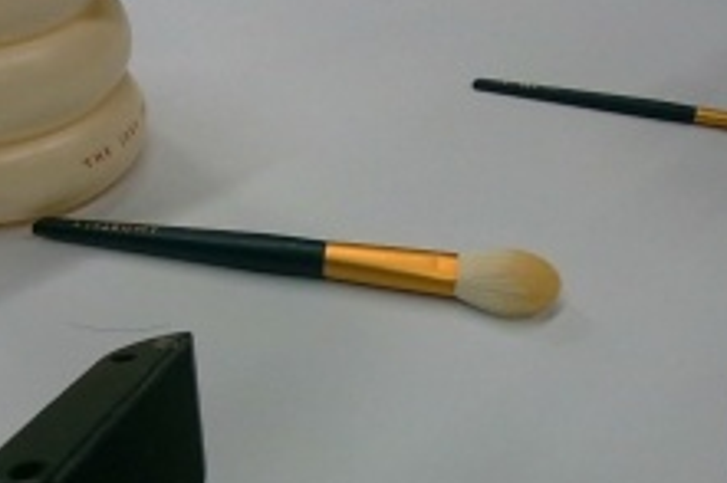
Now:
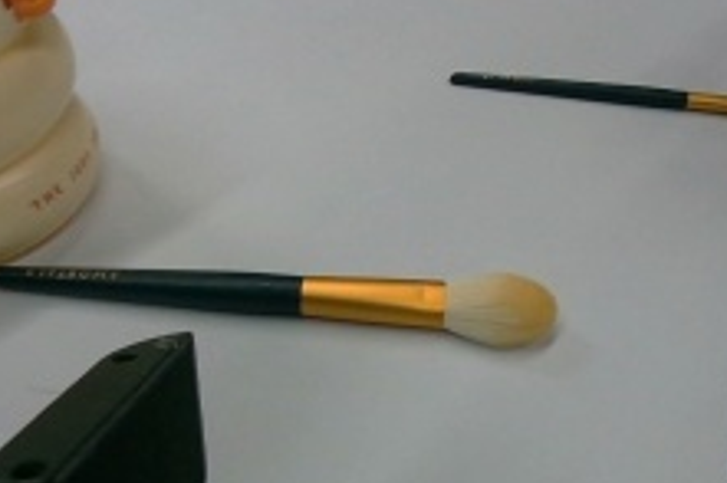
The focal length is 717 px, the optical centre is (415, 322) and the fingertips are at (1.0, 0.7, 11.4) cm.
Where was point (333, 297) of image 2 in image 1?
[354, 262]
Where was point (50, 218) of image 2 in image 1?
[99, 177]
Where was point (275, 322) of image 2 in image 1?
[297, 283]
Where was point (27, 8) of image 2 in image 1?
out of view
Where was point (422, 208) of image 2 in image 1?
[441, 193]
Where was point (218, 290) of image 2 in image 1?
[248, 250]
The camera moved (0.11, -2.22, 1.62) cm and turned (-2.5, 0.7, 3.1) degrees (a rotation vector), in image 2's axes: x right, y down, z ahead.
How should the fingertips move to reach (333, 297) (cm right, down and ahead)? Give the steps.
Match in image 1: (354, 262)
Lens distortion: small
Corrected for the turn = (354, 262) rotated by (2.5, -0.7, -3.1) degrees = (341, 234)
Shift in y = 234 - 297 = -63 px
Pixels from centre = 234 - 322 = -88 px
Depth = (focal length * move down - pixels from centre * move ahead) / shift = (717 * (-2.22) - (-88) * 1.62) / (-63) = (-1591.74 - (-142.56)) / (-63) = -1449.18 / (-63) = 23.0 cm
Right of the camera = (x - centre x) * depth / focal length = (333 - 415) * 23.0 / 717 = -2.6 cm
Down from the camera = (y - centre y) * depth / focal length = (297 - 322) * 23.0 / 717 = -0.8 cm
Offset = (right, down, depth) - fingertips = (-2.6, -0.8, 23.0) - (1.0, 0.7, 11.4) = (-3.6, -1.5, 11.6) cm
Would the fingertips close on that exact spot? no
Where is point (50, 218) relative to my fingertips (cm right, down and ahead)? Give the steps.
Match in image 1: (99, 177)
Lens distortion: small
Corrected for the turn = (99, 177) rotated by (2.5, -0.7, -3.1) degrees = (77, 161)
Shift in y = 161 - 218 = -57 px
Pixels from centre = 161 - 322 = -161 px
Depth = (focal length * move down - pixels from centre * move ahead) / shift = (717 * (-2.22) - (-161) * 1.62) / (-57) = (-1591.74 - (-260.82)) / (-57) = -1330.92 / (-57) = 23.3 cm
Right of the camera = (x - centre x) * depth / focal length = (50 - 415) * 23.3 / 717 = -11.9 cm
Down from the camera = (y - centre y) * depth / focal length = (218 - 322) * 23.3 / 717 = -3.4 cm
Offset = (right, down, depth) - fingertips = (-11.9, -3.4, 23.3) - (1.0, 0.7, 11.4) = (-12.9, -4.1, 11.9) cm
Would the fingertips close on that exact spot? no
